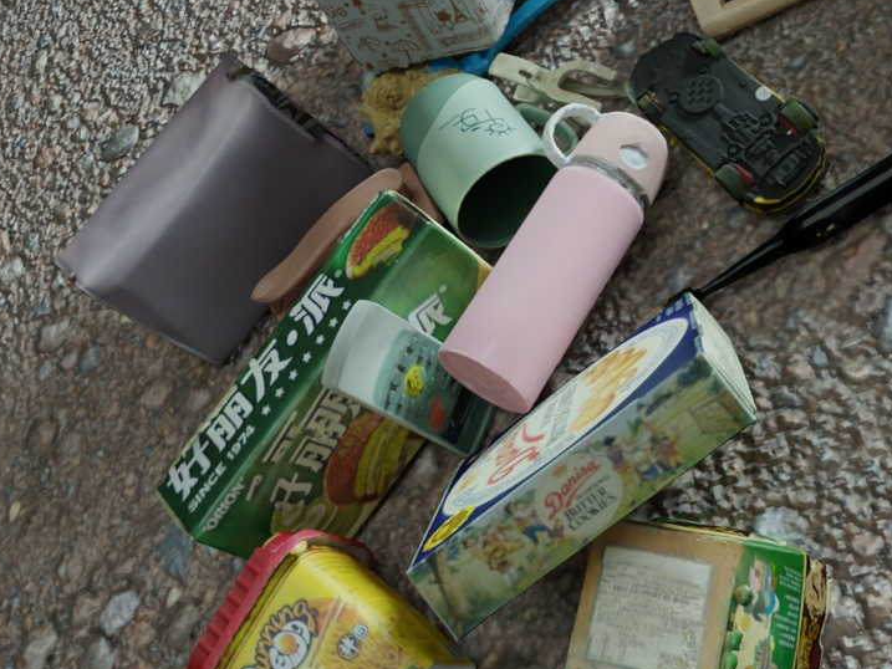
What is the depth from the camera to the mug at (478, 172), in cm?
79.5
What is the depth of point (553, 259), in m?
0.679
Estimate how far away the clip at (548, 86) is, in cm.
81.8
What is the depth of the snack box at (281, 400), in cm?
73.3
